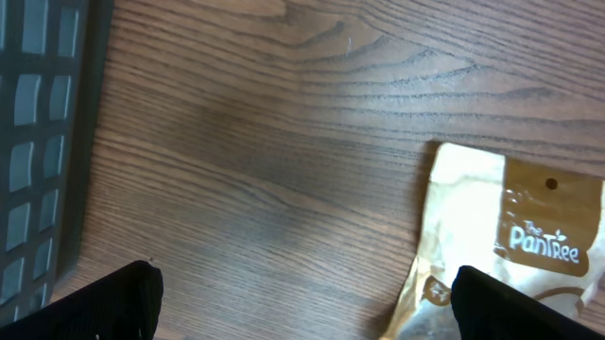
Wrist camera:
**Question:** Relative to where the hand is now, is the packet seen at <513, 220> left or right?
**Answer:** right

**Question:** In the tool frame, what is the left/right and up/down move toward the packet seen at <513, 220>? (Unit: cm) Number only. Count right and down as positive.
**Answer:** 16, 6

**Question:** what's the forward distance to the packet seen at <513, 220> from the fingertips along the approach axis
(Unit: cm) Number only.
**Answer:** 11

